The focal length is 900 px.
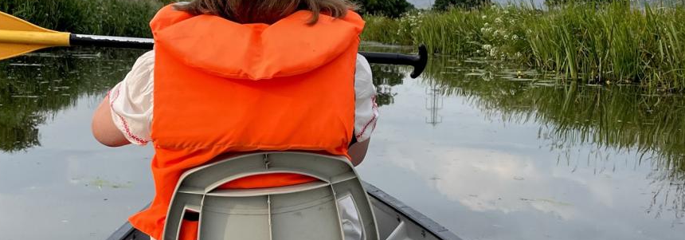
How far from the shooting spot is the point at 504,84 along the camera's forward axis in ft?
36.2

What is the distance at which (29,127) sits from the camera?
20.9 ft

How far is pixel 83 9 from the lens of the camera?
54.7 ft

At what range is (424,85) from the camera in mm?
11254

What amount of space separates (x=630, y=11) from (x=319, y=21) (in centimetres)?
900

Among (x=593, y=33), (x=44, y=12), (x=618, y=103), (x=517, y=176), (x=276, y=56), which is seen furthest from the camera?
(x=44, y=12)

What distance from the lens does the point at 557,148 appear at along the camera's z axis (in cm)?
621

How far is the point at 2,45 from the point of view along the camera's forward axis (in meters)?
3.16

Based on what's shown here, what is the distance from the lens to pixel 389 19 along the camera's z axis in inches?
1108

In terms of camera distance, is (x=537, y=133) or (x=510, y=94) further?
(x=510, y=94)

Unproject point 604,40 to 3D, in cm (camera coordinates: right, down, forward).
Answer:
(308, -94, 1084)

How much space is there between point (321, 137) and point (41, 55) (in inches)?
616

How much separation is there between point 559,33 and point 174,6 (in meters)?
10.2

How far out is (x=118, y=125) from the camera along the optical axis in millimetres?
1964

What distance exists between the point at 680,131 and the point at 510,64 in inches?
317

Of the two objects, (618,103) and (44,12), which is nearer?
(618,103)

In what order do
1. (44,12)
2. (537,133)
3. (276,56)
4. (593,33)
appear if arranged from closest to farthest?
(276,56) < (537,133) < (593,33) < (44,12)

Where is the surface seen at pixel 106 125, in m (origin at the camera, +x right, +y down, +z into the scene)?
(-0.54, 0.01, 2.01)

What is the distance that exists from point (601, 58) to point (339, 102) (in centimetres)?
936

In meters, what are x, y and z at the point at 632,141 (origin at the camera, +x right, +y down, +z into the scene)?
(2.05, 0.15, 6.56)

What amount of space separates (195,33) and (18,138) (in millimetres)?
4571

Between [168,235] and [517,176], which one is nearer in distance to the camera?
[168,235]

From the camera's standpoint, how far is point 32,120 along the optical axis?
6.73 metres
